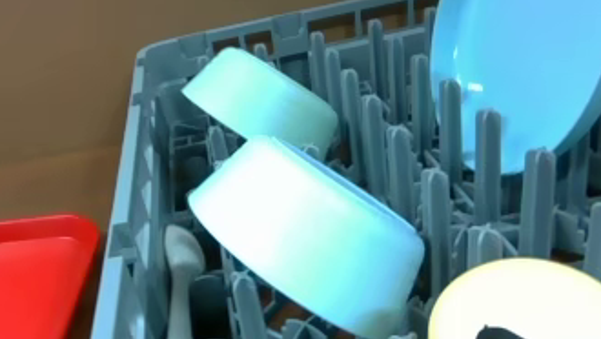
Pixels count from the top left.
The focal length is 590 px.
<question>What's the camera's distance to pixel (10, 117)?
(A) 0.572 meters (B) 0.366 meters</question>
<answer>(A)</answer>
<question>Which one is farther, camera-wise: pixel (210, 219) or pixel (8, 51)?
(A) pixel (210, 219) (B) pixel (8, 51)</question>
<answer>(B)</answer>
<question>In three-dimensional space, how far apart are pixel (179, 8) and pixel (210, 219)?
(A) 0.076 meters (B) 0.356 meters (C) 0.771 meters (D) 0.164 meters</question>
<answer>(B)</answer>
